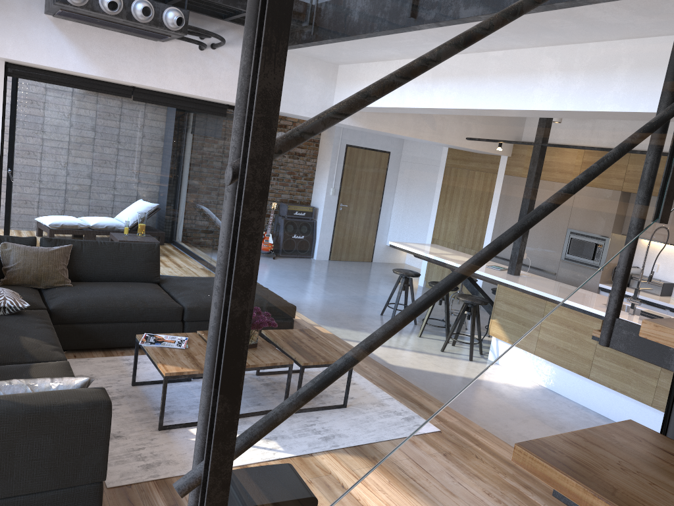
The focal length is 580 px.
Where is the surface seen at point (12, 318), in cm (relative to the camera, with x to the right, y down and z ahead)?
(-203, 35, 365)

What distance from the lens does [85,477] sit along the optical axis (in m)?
2.36

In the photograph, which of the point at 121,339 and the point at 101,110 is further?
the point at 101,110

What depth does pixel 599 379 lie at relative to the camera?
5114 millimetres

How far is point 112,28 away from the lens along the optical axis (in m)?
5.05

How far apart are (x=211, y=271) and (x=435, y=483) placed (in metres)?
4.35

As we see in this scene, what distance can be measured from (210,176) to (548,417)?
4.33 metres

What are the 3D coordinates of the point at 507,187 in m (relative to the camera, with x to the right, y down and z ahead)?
(0.24, -0.10, 0.81)

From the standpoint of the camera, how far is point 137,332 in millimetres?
4426

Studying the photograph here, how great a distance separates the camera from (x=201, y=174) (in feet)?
21.8

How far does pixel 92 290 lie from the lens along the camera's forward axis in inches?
177

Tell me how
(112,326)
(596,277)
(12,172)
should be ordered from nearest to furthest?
(112,326)
(12,172)
(596,277)

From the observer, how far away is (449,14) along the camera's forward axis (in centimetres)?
69

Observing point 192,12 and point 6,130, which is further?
point 6,130

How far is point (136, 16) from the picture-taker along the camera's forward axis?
4596mm

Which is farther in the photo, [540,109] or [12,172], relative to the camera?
[12,172]

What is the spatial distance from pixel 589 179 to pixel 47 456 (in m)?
2.21

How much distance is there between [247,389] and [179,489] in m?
0.14

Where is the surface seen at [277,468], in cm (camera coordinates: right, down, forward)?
(-7, 25, 71)

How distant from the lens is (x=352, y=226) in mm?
690

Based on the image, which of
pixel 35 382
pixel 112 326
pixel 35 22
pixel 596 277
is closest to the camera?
pixel 35 382

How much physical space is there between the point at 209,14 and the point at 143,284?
2.65 metres

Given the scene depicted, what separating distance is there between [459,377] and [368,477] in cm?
253
